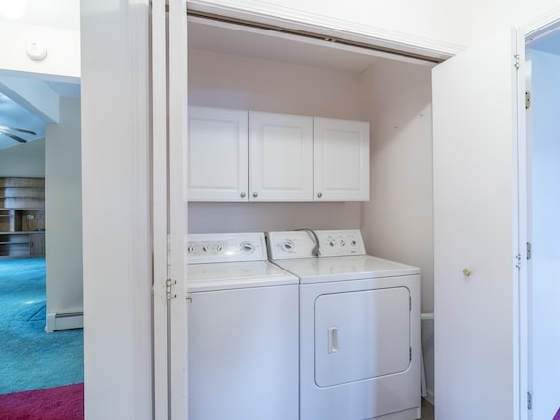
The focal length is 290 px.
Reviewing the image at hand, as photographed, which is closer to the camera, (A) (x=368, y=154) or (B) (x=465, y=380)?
(B) (x=465, y=380)

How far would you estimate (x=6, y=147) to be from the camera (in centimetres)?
703

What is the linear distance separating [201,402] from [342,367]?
758mm

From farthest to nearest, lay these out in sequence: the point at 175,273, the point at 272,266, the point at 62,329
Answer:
1. the point at 62,329
2. the point at 272,266
3. the point at 175,273

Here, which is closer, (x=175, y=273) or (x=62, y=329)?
(x=175, y=273)

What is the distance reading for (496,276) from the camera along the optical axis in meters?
1.29

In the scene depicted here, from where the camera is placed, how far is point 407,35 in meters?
1.41

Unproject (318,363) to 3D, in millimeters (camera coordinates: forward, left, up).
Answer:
(1575, -205, -829)

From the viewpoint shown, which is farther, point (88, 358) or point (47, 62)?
point (47, 62)

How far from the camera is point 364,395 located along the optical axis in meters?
1.66

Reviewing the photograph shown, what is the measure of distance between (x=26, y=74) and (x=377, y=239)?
2860 mm

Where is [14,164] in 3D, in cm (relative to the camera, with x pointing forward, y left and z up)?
(728, 685, 116)

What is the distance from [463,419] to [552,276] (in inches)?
36.7

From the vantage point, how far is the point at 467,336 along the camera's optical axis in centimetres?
143

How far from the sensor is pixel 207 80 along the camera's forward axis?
218 cm

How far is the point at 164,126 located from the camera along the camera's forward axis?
30.9 inches

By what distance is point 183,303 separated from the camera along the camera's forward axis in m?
0.85

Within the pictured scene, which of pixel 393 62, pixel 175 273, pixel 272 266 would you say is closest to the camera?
pixel 175 273

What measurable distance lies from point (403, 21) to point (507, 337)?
1487 millimetres

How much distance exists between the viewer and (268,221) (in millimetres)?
2363

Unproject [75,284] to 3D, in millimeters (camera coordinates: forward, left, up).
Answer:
(3077, 2217, -810)

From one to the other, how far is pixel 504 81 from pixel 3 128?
203 inches

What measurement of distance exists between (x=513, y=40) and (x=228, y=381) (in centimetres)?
199
